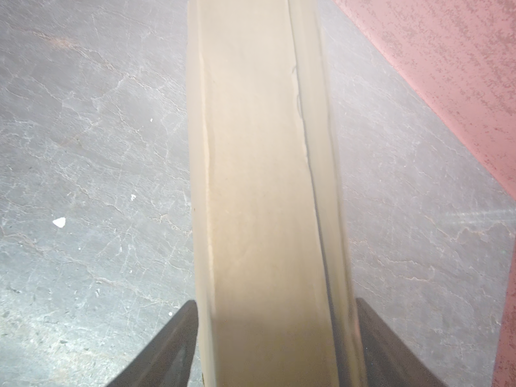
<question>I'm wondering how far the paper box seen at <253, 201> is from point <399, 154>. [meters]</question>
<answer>around 0.361 metres</answer>
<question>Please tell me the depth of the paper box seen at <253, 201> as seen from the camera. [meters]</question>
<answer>around 0.079 metres</answer>
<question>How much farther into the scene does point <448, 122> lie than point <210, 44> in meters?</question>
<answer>around 0.330 metres</answer>
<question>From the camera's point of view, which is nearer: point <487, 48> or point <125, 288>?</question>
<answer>point <125, 288></answer>
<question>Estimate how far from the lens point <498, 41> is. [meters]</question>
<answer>around 0.290 metres</answer>
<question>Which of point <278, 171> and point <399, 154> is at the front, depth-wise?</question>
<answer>point <278, 171></answer>
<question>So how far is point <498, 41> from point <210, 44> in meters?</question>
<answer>around 0.448 metres</answer>
